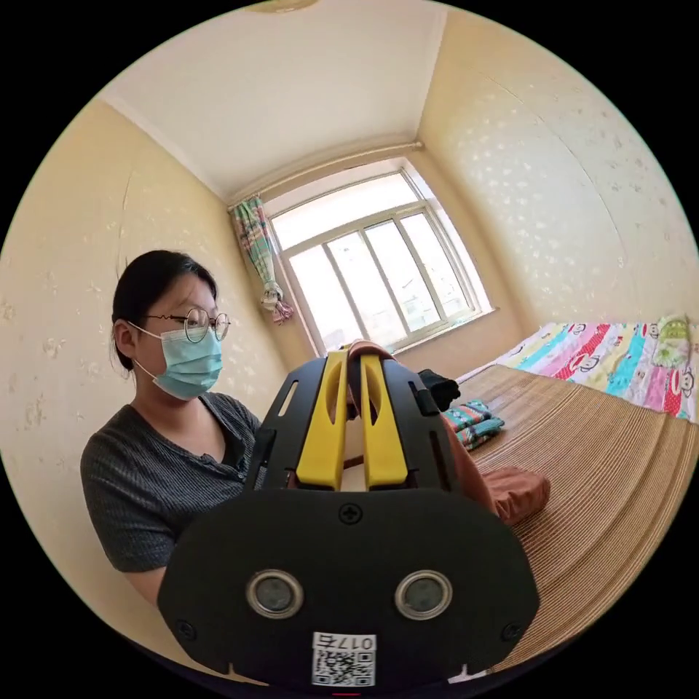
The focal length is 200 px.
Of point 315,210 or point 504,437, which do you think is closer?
point 504,437

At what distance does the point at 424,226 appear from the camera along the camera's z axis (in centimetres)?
172.2

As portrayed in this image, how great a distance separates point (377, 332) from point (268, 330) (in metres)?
0.933

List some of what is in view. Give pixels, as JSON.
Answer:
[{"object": "window", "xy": [378, 262]}, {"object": "colourful cartoon sheet", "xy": [611, 364]}, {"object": "striped woven mat", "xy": [619, 466]}]

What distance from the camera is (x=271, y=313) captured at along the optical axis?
160.8 centimetres

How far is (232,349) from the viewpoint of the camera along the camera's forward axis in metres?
1.078

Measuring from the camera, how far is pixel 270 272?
151.9 cm

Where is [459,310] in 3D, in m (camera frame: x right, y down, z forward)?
(1.016, -0.452, 1.752)

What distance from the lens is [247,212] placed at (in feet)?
4.795

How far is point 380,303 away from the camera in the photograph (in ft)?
5.821

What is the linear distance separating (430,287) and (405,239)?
1.751 feet

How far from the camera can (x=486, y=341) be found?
1544 millimetres

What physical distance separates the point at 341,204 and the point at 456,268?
4.282ft

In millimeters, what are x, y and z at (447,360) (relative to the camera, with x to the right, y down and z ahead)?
(793, 11, 1586)

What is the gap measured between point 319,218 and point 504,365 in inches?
79.52

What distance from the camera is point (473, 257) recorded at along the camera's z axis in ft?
4.960

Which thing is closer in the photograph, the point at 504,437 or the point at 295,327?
the point at 504,437
